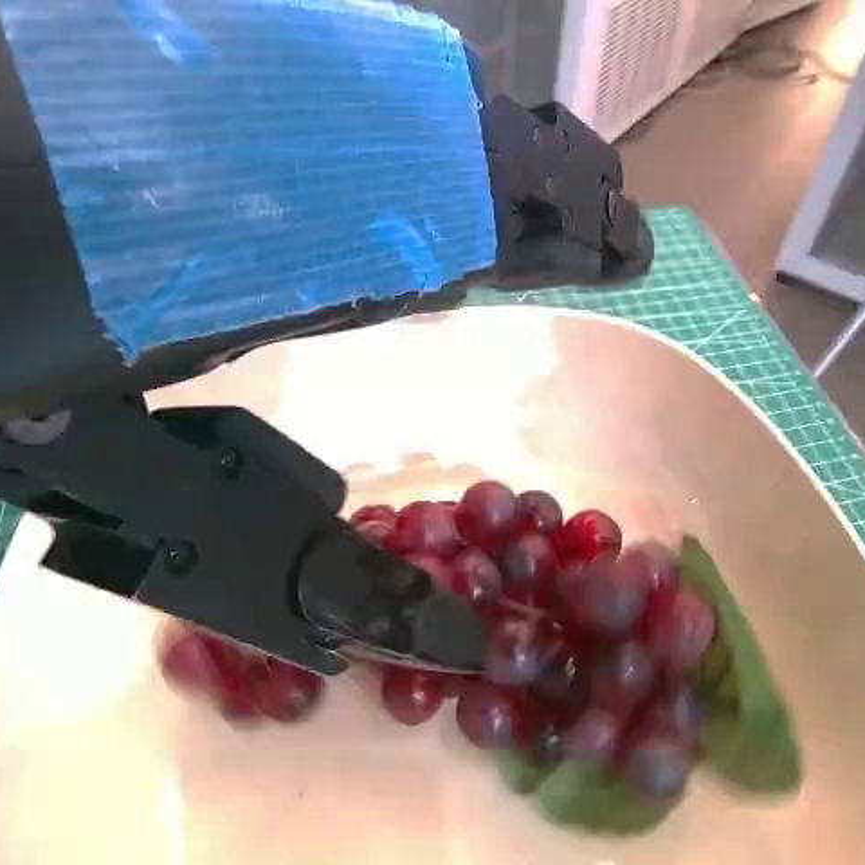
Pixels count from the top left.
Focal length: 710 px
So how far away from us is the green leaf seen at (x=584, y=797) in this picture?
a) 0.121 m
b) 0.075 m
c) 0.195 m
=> c
